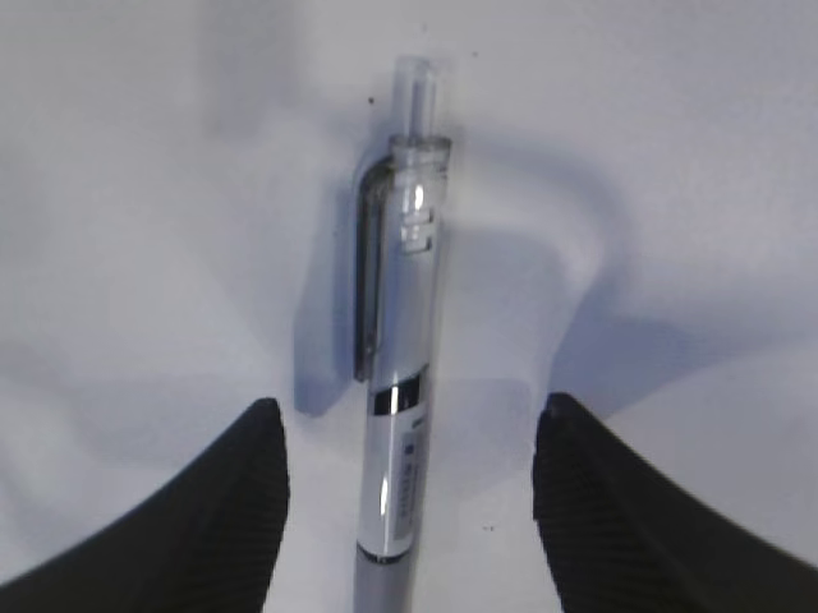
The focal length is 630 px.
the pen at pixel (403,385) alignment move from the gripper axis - Left by 0.0 in; up by 0.3 in
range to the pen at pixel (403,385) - 4.6 in
